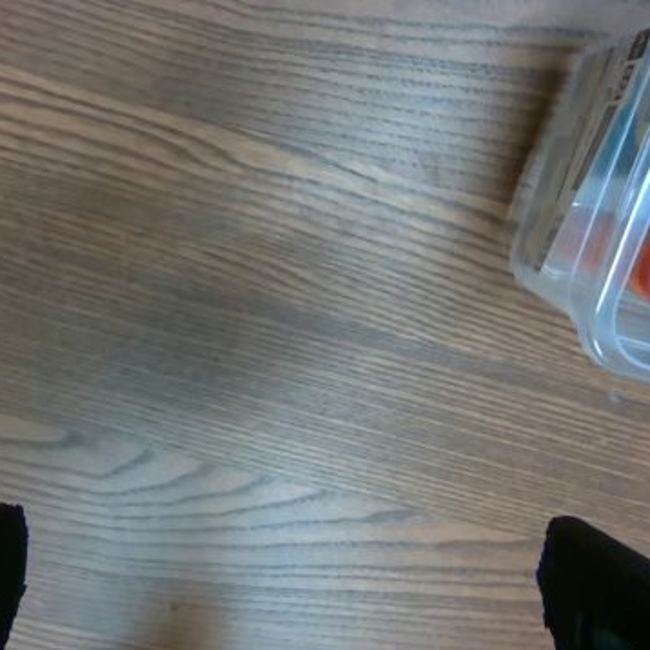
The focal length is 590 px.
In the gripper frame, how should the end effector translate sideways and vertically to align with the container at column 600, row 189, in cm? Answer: 10.8 centimetres right, then 2.8 centimetres up
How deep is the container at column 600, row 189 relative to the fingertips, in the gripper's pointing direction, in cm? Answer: roughly 12.7 centimetres
